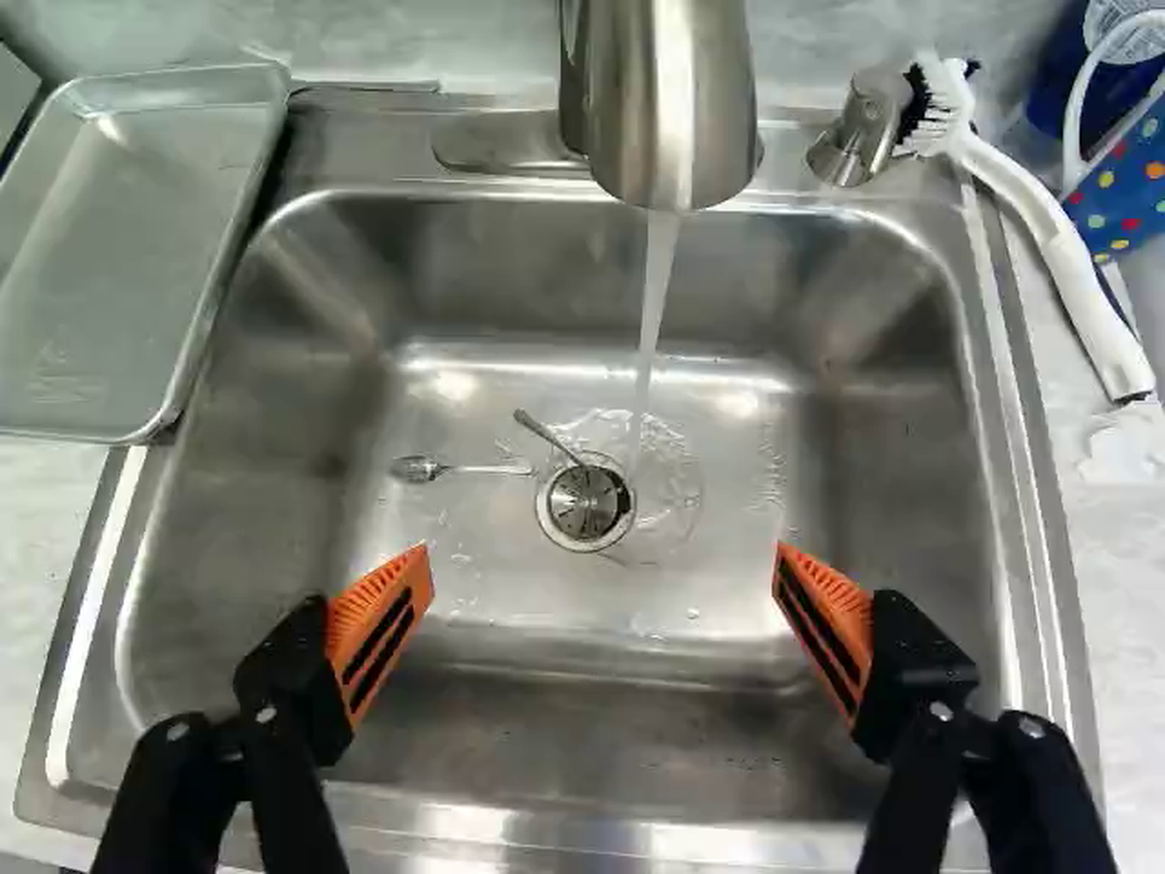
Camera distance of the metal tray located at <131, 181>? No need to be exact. 34 centimetres.
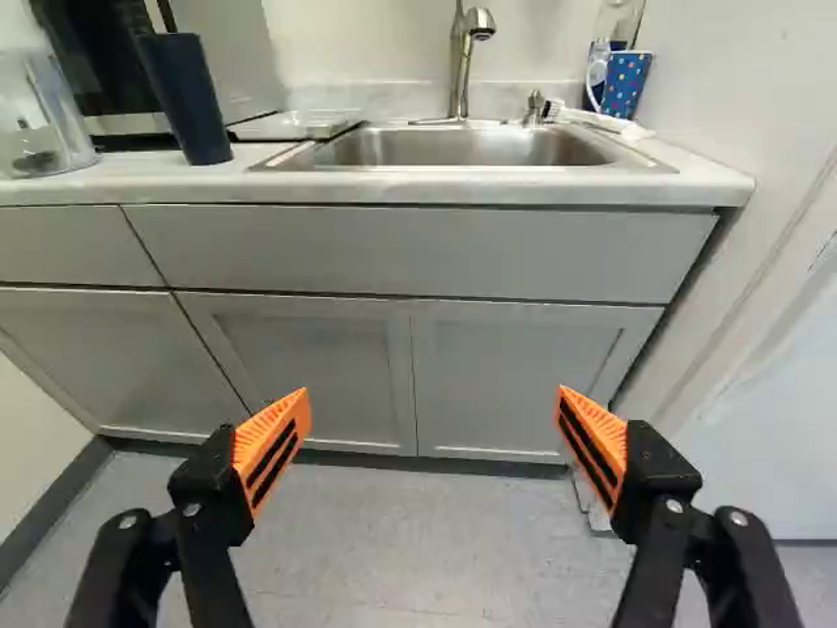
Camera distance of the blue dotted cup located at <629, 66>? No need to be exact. 65 centimetres.
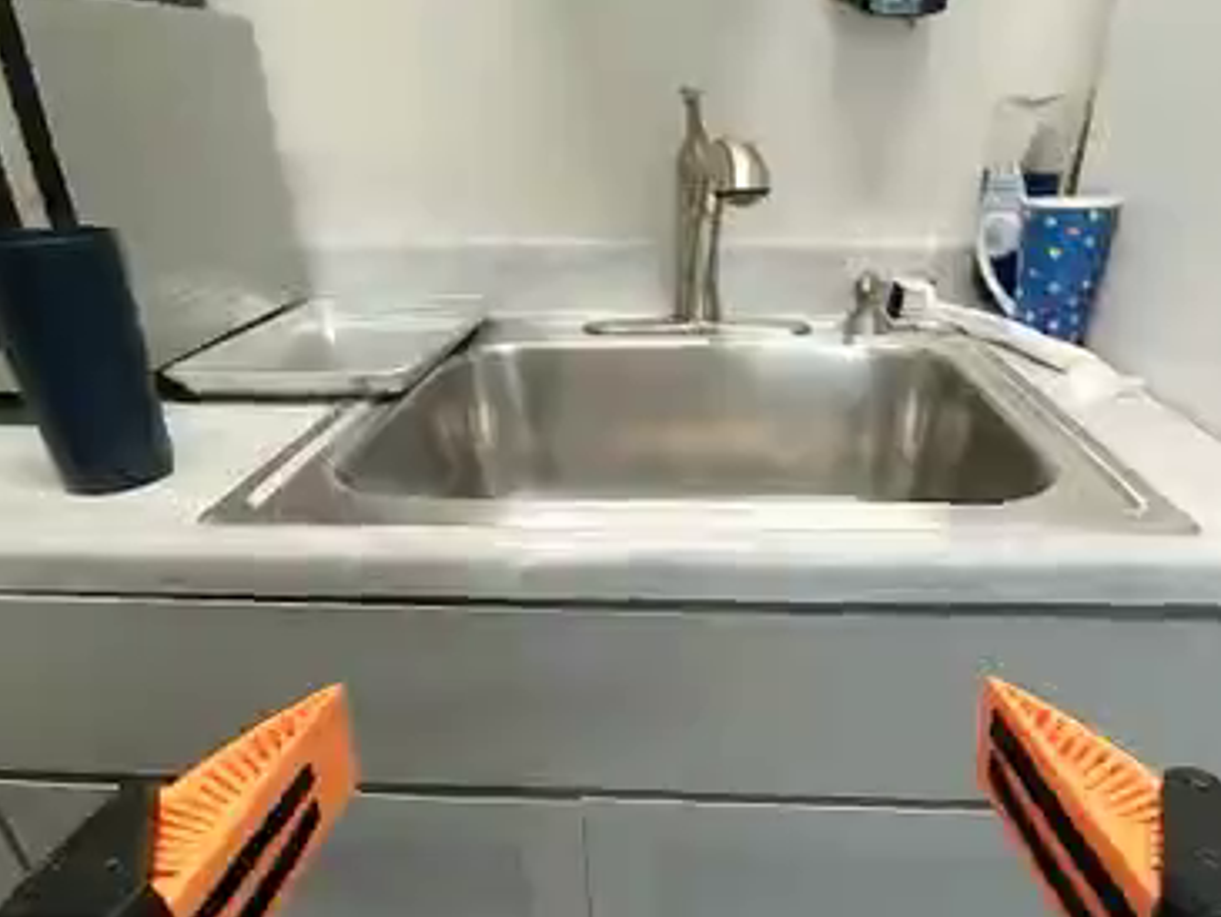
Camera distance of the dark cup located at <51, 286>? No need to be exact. 48 centimetres.
